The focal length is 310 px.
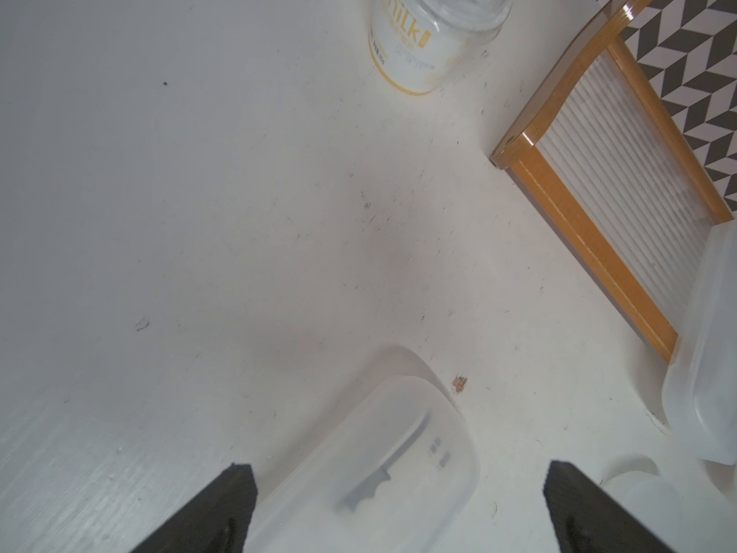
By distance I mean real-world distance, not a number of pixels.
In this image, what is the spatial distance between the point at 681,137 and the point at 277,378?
0.404 m

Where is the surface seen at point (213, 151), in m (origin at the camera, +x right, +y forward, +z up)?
(-0.077, 0.162, 0.058)

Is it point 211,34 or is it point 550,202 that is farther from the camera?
point 550,202

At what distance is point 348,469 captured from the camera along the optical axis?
15.6 cm

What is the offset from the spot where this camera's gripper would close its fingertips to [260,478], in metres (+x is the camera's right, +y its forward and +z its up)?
(-0.054, 0.049, -0.033)

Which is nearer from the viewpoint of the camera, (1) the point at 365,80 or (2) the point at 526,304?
(1) the point at 365,80

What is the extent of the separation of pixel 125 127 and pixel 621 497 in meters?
0.391

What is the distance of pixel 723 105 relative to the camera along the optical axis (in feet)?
1.104

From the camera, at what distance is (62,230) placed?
13.4 cm

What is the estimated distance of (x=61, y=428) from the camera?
0.400 ft

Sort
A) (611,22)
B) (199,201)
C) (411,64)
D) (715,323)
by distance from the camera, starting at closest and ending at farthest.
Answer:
(199,201)
(411,64)
(611,22)
(715,323)

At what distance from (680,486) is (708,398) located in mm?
94

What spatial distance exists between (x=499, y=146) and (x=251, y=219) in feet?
0.574

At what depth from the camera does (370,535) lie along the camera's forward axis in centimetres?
15.5

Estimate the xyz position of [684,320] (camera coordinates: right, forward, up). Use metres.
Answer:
(0.280, 0.262, -0.036)

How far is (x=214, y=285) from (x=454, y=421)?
0.149 meters

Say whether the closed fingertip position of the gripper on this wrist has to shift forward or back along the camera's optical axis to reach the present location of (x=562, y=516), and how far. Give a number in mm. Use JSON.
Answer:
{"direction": "back", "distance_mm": 20}

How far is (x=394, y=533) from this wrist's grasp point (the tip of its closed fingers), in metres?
0.101

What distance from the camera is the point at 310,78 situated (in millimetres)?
188

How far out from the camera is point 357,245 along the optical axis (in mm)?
182

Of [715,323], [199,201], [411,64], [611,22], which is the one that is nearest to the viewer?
[199,201]

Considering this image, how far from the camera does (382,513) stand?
159mm

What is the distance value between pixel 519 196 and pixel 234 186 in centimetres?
19.7

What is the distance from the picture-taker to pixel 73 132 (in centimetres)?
14.2

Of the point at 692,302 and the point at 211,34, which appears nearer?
the point at 211,34

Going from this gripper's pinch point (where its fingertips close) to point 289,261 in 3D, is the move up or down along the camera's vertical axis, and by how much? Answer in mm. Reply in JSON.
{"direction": "up", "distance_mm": 62}

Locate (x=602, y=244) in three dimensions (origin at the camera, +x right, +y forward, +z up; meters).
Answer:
(0.172, 0.222, 0.022)
